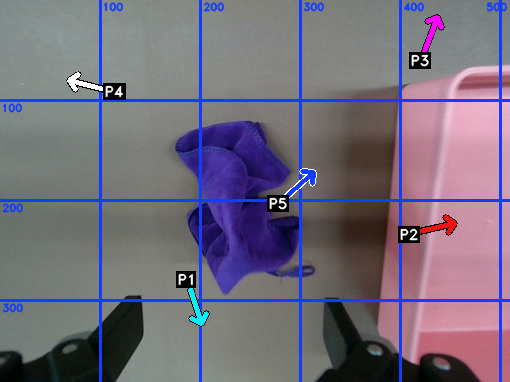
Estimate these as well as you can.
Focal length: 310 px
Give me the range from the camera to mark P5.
about 326 mm
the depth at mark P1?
about 388 mm
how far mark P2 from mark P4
about 429 mm
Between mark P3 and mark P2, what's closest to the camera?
mark P3
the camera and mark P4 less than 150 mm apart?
no
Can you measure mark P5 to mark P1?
about 236 mm
